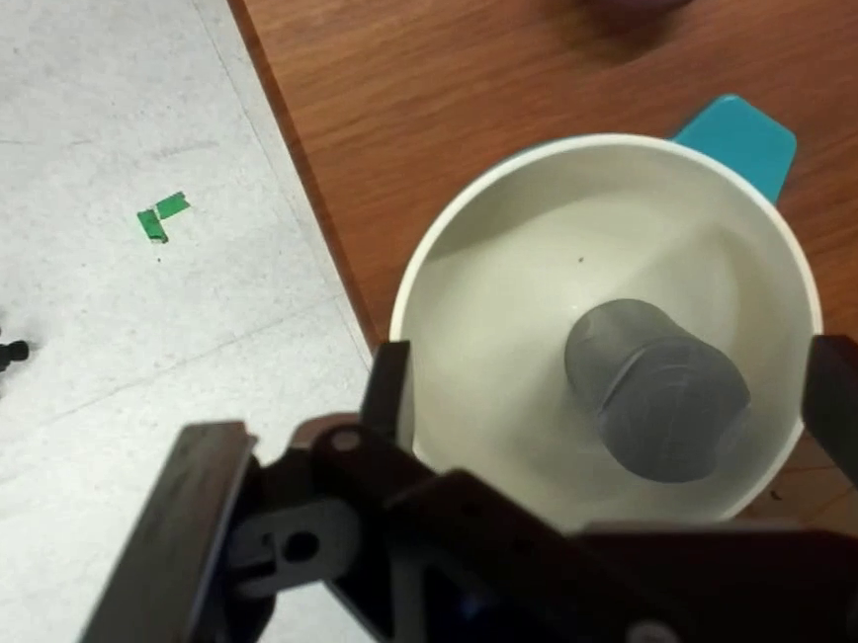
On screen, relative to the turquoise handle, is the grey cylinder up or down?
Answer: down
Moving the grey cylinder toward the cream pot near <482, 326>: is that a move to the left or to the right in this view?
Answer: left
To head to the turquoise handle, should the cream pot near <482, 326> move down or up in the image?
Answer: up
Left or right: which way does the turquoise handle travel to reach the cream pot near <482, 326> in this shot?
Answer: left
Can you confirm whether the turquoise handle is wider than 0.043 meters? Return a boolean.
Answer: False
